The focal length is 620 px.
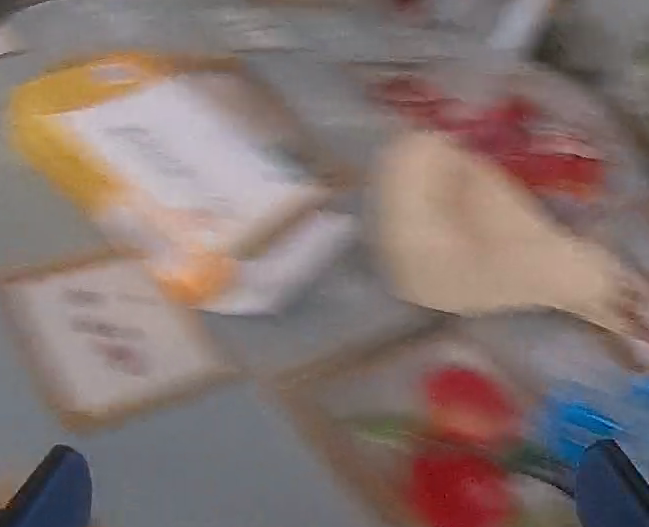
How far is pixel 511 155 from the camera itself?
0.355 m

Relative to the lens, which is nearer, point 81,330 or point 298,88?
point 81,330

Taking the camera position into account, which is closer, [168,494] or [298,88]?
[168,494]

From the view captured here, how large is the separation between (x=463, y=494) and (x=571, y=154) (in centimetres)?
22.7

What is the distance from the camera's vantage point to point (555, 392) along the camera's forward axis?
0.283 meters

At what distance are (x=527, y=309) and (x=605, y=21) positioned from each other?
2.233 m

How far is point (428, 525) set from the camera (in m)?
0.202

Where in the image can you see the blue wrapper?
(627,421)

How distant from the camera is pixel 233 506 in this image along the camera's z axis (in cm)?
17.9

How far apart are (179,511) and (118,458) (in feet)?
0.081

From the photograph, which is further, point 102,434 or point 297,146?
point 297,146

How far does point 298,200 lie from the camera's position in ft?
0.816

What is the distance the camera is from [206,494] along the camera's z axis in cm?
17.7

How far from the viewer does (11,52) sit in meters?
0.284

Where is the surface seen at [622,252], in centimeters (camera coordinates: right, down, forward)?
(22.9, -1.0, 43.3)

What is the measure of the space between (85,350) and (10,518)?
0.115m

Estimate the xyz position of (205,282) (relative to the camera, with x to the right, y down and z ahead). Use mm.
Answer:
(-42, 7, 215)

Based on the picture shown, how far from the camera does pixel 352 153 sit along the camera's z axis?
1.166 feet
